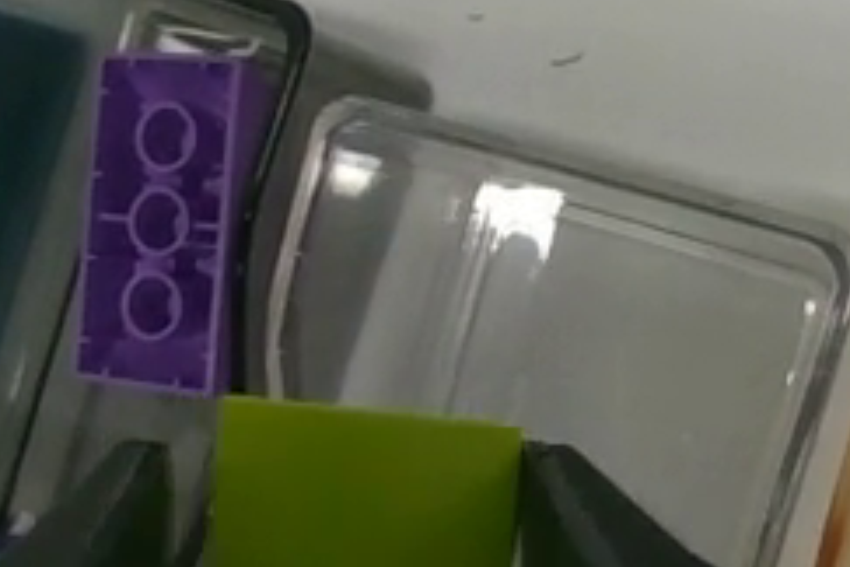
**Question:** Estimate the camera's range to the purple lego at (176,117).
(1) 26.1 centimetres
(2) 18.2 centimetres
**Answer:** 1

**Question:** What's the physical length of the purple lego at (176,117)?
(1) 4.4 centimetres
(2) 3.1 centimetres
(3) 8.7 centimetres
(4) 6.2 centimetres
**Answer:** 4

